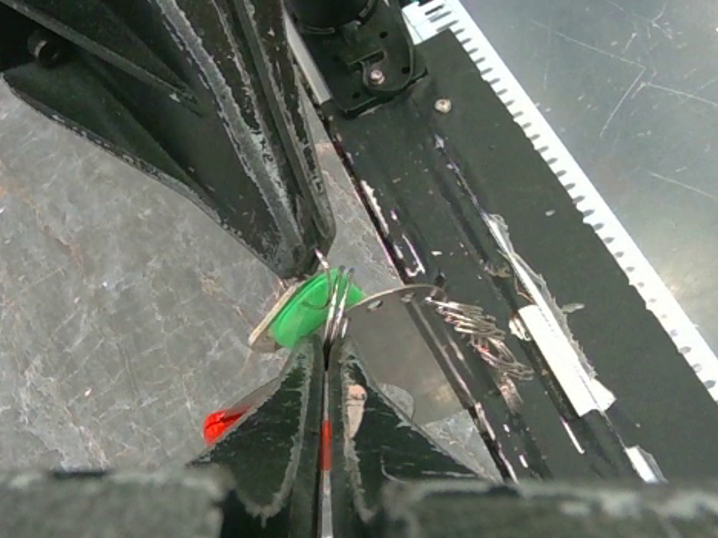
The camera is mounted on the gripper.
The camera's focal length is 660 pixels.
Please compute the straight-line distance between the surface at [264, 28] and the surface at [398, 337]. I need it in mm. 307 millimeters.
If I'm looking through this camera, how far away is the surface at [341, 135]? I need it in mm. 480 millimeters.
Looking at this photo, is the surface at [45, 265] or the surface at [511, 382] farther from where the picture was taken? The surface at [45, 265].
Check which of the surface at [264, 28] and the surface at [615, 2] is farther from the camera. The surface at [615, 2].
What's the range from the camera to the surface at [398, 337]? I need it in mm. 409 millimeters.
